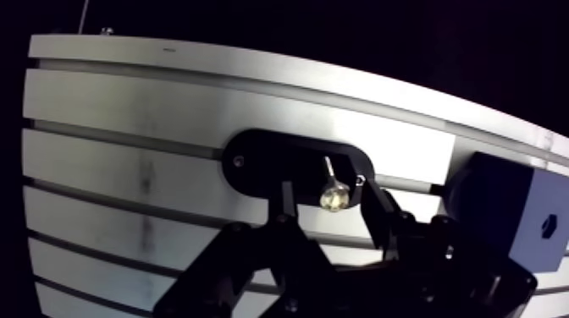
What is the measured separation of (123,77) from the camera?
8.19 inches

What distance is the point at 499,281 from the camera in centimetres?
9.0

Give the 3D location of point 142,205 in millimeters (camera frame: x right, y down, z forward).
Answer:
(-98, 32, 230)

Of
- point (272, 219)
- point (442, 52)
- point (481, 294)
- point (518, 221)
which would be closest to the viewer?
point (481, 294)

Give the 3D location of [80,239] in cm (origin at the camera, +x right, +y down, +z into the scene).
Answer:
(-15.9, 6.4, 23.0)

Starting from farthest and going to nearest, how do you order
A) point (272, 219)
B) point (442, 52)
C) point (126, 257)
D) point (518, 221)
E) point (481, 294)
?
point (126, 257) → point (442, 52) → point (518, 221) → point (272, 219) → point (481, 294)

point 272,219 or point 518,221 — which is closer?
point 272,219

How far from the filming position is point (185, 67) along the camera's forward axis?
20.9 centimetres

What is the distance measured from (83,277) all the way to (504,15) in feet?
1.421

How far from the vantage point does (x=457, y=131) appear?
0.748 feet

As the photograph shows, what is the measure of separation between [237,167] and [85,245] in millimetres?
149

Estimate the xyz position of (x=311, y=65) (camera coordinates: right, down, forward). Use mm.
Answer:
(26, -65, 211)

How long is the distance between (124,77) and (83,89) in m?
0.037

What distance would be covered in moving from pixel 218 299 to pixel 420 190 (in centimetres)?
19.6

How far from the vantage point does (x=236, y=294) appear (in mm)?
118

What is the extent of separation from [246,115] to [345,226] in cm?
10.7

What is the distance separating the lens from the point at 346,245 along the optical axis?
0.784 feet

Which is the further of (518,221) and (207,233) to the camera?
(207,233)

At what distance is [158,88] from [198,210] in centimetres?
9.1

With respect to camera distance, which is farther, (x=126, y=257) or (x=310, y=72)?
(x=126, y=257)

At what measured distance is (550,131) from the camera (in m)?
0.223

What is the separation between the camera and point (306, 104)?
215mm

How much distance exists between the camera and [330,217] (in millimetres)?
230
